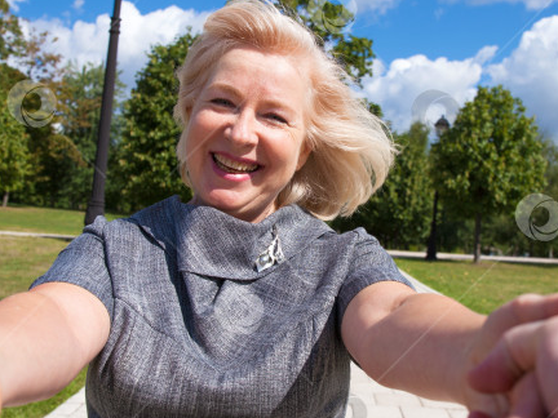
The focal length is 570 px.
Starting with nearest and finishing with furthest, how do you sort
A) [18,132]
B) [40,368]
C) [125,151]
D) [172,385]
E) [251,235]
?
[40,368] < [172,385] < [251,235] < [125,151] < [18,132]

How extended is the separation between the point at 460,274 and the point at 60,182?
46280 mm

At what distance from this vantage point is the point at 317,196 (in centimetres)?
211

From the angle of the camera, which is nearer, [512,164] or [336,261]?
[336,261]

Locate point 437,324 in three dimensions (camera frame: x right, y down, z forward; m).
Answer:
(0.30, 0.22, 1.08)

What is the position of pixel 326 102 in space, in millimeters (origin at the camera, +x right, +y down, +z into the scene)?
(165, -368, 1998)

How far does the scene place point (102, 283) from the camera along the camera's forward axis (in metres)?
1.44

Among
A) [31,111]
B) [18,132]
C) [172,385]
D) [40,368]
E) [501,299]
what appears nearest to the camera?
[40,368]

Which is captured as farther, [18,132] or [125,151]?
[18,132]

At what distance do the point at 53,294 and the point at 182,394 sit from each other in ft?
1.22

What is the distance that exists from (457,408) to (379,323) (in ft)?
19.0

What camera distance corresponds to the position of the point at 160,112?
21539 millimetres

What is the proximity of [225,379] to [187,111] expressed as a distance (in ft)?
3.50

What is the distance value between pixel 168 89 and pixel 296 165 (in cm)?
1959

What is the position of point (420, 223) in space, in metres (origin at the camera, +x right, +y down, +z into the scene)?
(9.16, 0.96, 36.64)

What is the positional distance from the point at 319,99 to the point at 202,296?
821mm

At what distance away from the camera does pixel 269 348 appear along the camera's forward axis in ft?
4.70

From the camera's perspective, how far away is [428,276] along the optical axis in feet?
56.2

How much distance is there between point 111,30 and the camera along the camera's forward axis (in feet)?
23.6

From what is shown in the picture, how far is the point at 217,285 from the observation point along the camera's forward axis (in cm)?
160

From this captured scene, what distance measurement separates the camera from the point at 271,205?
1.94 meters

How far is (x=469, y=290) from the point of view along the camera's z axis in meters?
13.0
